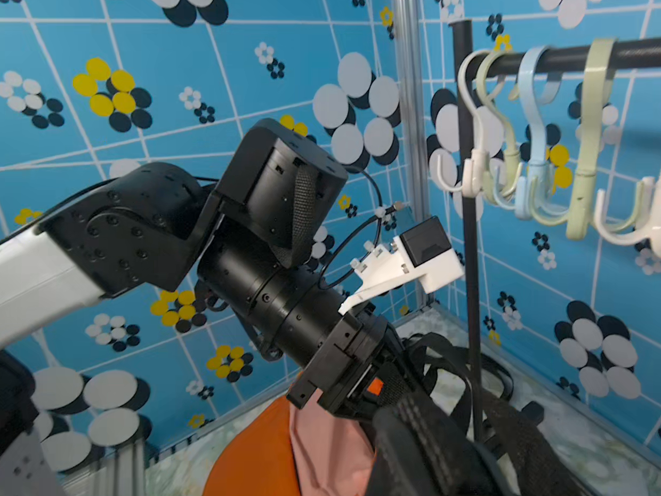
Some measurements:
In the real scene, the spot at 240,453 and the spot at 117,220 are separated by 21 inches, point to point.
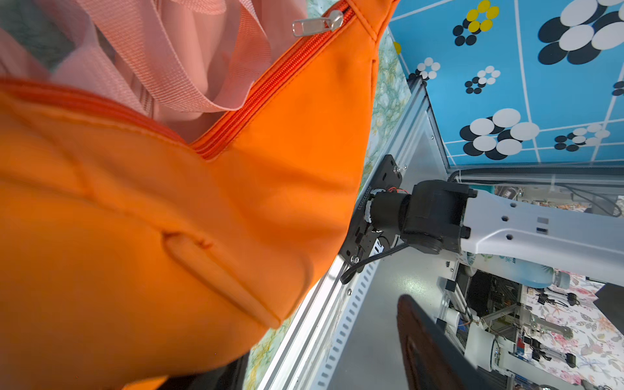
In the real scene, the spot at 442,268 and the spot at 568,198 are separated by 13 inches, point to point.
